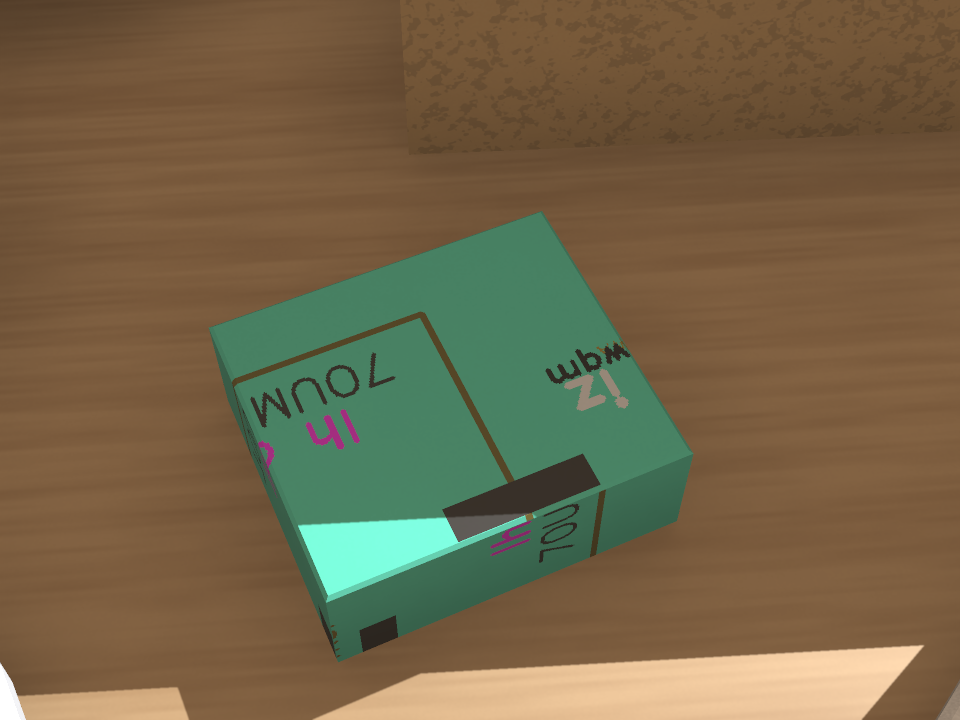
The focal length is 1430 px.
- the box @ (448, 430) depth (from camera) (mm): 282
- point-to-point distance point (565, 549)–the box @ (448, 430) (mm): 35
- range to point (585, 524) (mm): 285
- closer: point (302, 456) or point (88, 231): point (302, 456)
